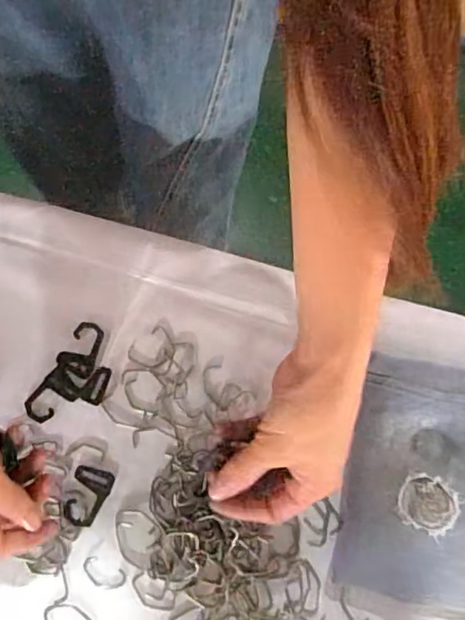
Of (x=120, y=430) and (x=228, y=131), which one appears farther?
(x=228, y=131)

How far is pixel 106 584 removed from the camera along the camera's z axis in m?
0.403

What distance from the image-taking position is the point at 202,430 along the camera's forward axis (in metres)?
0.431

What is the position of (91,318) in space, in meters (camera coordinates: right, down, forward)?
(-0.117, 0.006, 0.449)

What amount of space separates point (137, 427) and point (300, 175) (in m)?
0.226

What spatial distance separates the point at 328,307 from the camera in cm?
32.0

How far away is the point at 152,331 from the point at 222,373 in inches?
2.57

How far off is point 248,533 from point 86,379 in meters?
0.167

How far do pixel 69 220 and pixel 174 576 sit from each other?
0.950 feet

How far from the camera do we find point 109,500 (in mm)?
416

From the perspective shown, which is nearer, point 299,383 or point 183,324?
point 299,383

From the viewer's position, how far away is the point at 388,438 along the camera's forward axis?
16.35 inches

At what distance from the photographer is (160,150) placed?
0.558m

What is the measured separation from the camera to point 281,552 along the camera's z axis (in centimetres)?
41.6

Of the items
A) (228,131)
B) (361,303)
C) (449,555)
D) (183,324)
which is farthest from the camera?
(228,131)

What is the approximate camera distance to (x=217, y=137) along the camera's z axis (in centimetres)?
52.8

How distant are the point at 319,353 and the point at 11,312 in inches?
10.26

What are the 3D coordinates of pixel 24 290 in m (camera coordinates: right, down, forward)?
(-0.174, -0.016, 0.450)

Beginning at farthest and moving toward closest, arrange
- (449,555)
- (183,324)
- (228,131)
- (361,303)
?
(228,131) > (183,324) > (449,555) > (361,303)

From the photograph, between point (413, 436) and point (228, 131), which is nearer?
point (413, 436)

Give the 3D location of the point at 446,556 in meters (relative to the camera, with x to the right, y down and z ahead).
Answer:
(0.138, 0.162, 0.394)

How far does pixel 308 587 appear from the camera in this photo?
41.4 centimetres

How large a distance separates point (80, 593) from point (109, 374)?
0.158 m
